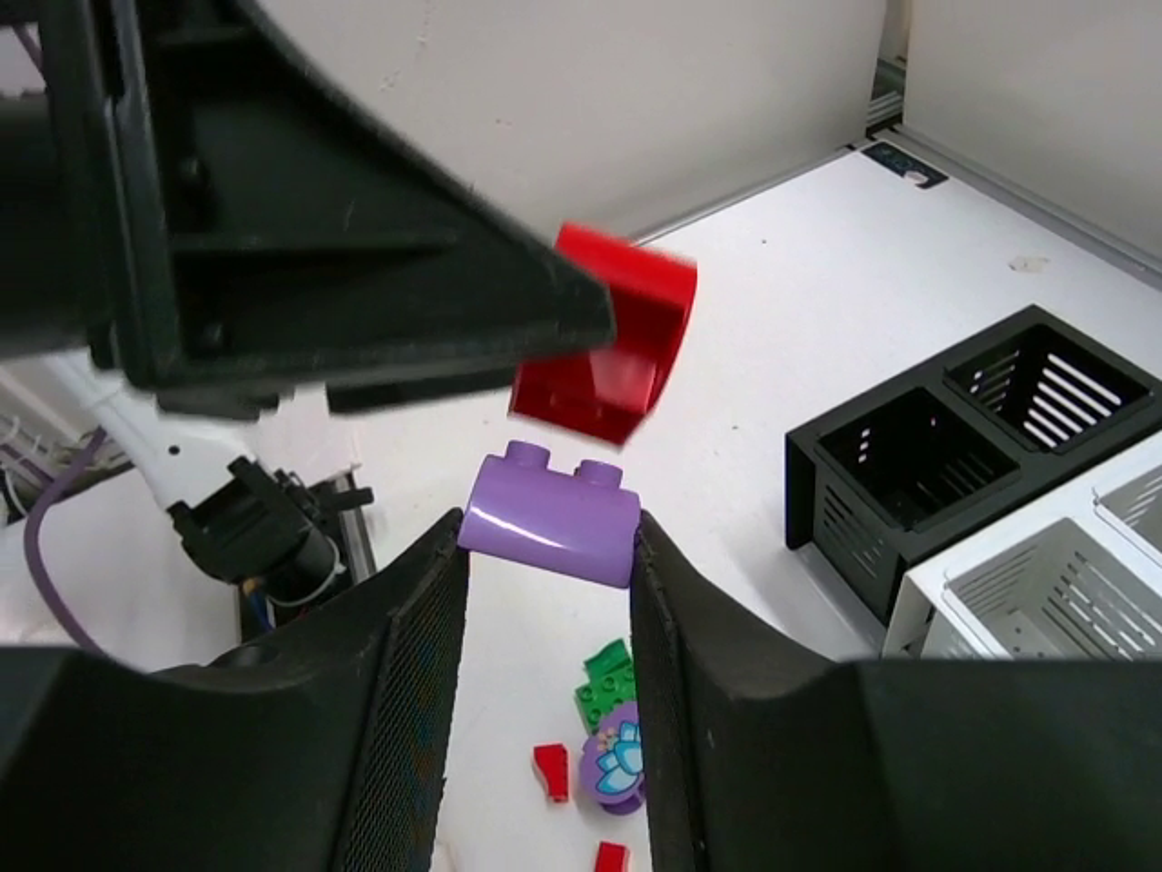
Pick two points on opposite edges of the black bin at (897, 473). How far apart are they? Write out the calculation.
Actual span ≈ 20.4 cm
Edge pixels: (817, 542), (1097, 344)
Span in the image = √((1097 − 817)² + (542 − 344)²) = 343 px
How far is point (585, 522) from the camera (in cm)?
13.1
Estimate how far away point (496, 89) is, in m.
0.708
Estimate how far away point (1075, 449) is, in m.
0.379
